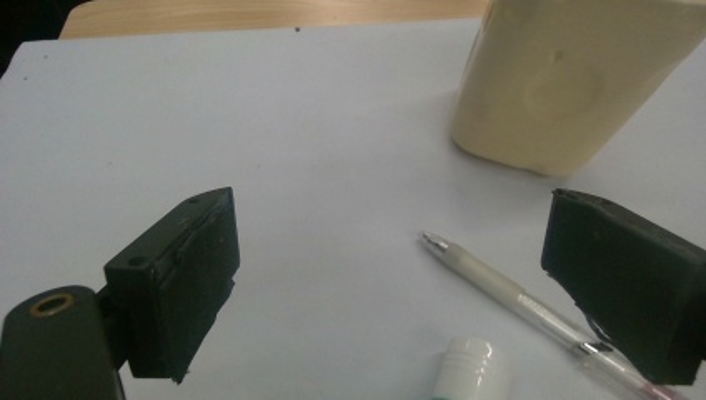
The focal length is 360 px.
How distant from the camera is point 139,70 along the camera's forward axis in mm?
252

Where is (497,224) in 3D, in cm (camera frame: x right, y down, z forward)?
(8.0, 1.4, 19.8)

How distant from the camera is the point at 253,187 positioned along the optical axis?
0.660 feet

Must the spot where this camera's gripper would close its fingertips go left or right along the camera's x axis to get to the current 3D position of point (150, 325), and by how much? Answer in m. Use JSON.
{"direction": "left", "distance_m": 0.046}

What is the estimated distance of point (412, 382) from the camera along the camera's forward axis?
0.15 m

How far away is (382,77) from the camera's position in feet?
0.87

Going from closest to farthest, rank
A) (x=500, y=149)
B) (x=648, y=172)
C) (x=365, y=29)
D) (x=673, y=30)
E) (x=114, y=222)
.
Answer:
(x=673, y=30), (x=114, y=222), (x=500, y=149), (x=648, y=172), (x=365, y=29)

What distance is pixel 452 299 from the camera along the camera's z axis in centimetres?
17.1

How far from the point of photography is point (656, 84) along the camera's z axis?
0.520 ft

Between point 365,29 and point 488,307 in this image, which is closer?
point 488,307

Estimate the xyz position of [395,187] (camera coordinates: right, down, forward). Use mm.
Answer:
(25, -7, 208)

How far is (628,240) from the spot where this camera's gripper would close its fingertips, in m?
0.06

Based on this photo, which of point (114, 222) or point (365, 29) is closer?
point (114, 222)

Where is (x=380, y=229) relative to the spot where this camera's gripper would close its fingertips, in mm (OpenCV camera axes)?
(5, 9, 78)

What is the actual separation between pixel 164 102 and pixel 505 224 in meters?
0.23

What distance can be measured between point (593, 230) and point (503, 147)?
13.3 centimetres

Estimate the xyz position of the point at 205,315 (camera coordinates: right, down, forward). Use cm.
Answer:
(-3.2, 2.6, 7.9)

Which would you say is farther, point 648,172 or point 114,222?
point 648,172

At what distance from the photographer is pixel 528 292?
0.577ft

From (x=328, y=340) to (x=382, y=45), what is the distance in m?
0.23

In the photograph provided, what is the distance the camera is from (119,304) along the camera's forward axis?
0.06m

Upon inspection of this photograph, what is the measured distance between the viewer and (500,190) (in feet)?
0.69

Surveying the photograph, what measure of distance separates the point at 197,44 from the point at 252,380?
0.801ft

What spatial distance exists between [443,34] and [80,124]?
0.28 m

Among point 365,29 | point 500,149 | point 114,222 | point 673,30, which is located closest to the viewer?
point 673,30

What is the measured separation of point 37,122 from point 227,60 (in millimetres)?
124

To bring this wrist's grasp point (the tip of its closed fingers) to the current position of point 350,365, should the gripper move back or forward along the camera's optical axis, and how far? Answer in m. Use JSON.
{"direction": "forward", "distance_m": 0.039}
